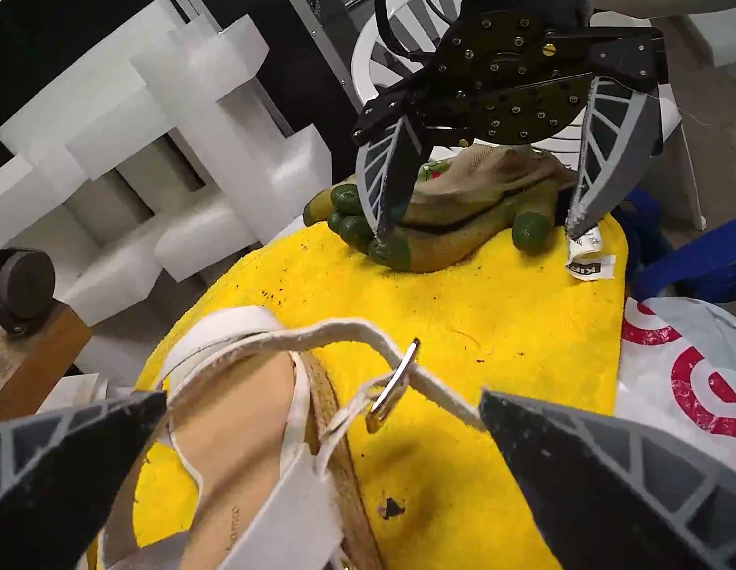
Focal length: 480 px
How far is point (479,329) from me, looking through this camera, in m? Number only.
0.243

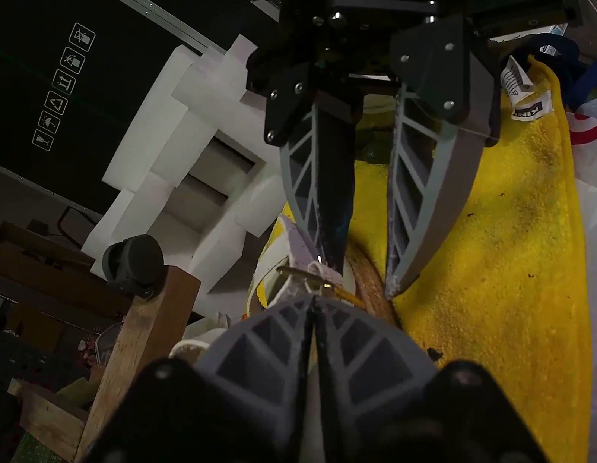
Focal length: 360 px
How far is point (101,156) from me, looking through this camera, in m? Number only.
1.254

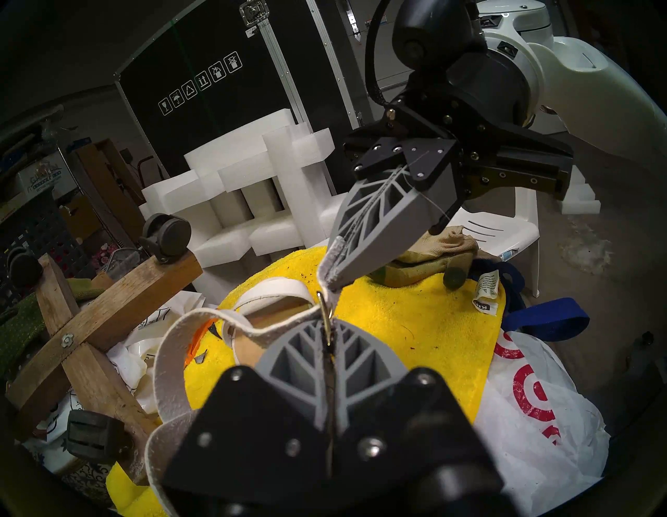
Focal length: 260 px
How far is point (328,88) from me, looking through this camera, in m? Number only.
0.939

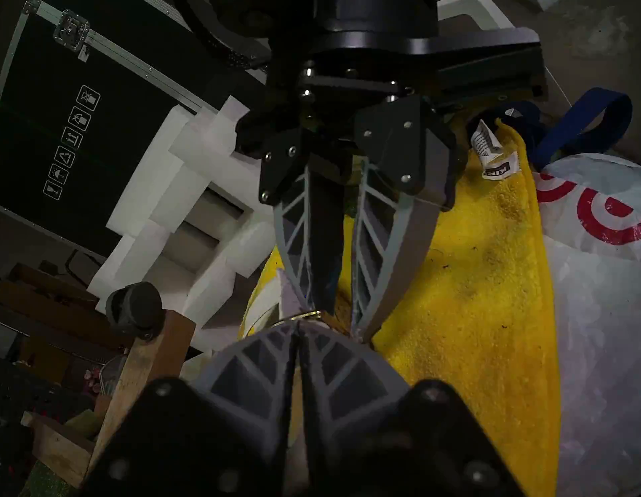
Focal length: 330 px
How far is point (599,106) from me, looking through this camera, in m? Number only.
0.189

